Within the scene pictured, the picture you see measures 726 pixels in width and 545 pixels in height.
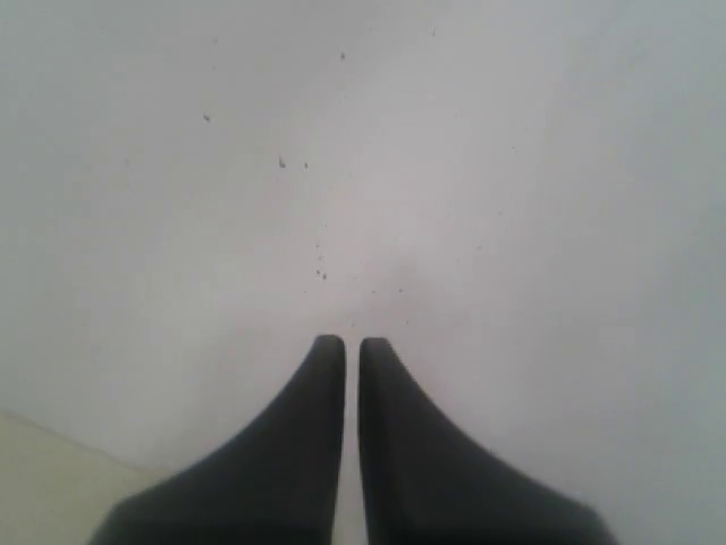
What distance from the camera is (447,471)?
6.6cm

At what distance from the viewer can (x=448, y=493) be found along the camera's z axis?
0.06 metres

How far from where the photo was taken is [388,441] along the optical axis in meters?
0.07

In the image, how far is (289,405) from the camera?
82 mm

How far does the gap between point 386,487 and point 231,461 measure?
0.02m

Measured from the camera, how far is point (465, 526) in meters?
0.05

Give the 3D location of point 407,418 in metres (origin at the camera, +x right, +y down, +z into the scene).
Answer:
(0.007, 0.025, 0.083)

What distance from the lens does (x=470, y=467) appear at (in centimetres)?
6.5

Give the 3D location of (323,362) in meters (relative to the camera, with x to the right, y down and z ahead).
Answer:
(-0.006, 0.020, 0.097)

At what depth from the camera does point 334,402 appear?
83 millimetres

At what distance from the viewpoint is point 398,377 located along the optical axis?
9.2cm

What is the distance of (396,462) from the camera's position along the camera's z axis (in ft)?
0.22

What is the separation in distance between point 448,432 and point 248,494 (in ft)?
0.11

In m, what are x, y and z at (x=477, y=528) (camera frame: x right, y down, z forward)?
(0.011, 0.026, 0.052)

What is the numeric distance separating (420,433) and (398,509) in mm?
25
